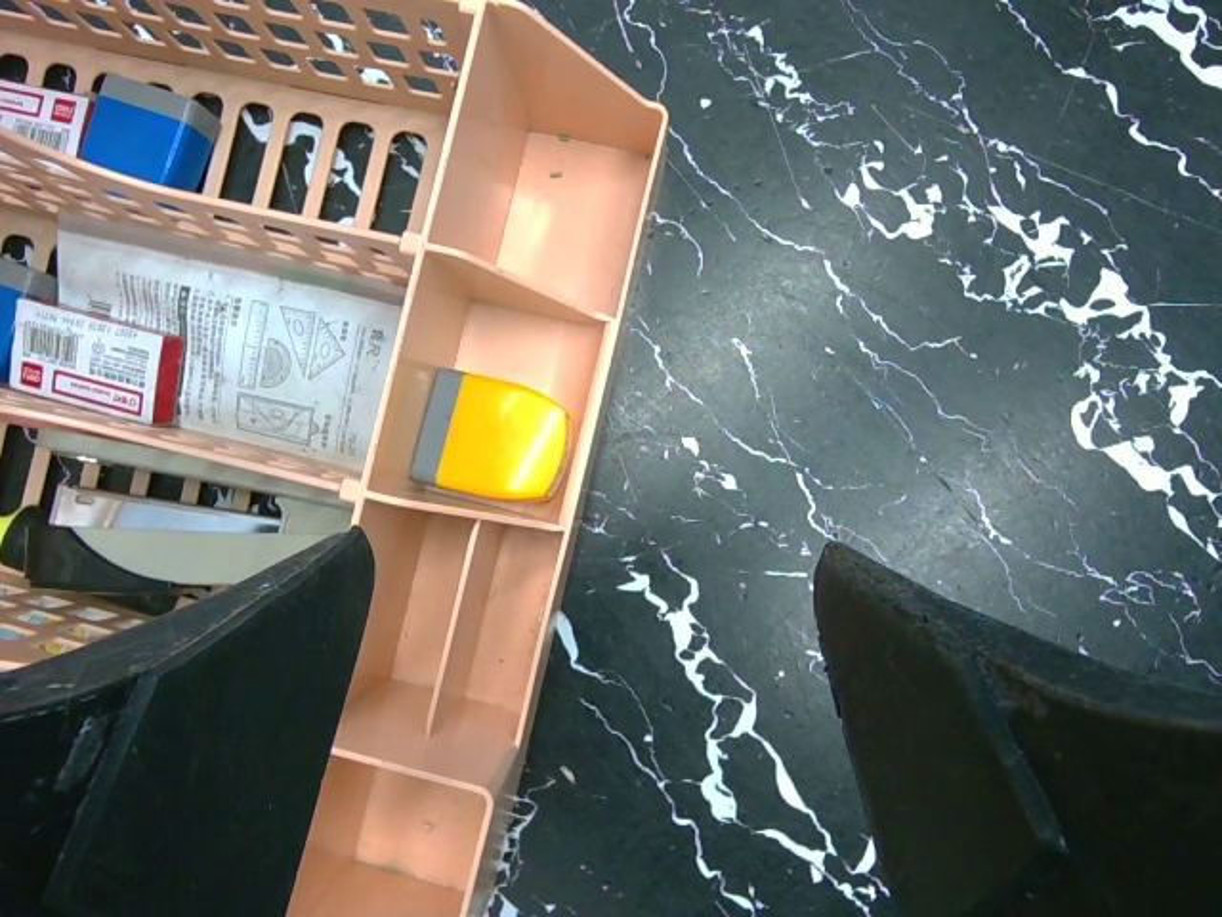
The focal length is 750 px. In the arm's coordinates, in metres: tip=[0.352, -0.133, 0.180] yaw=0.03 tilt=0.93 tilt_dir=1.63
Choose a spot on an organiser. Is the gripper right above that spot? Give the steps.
Organiser: pixel (527, 297)
Spot straight below the gripper: (610, 531)
Offset right in the picture ≈ -0.027 m
Offset up in the picture ≈ 0.085 m
Picture right, in the arm's axes = (cos(yaw), sin(yaw)) = (cos(0.03), sin(0.03)) = (1.000, 0.030)
Picture up, in the arm's axes = (-sin(yaw), cos(yaw)) = (-0.030, 1.000)
Move = offset right × picture right + offset up × picture up = -0.027 × (1.000, 0.030) + 0.085 × (-0.030, 1.000) = (-0.030, 0.084) m
Goal = tip + move = (0.352, -0.133) + (-0.030, 0.084) = (0.322, -0.049) m
Length of the move = √((-0.030)² + 0.084²) = 0.089 m
Lined up (within 0.02 m)? 0.089 ≥ 0.02, so no
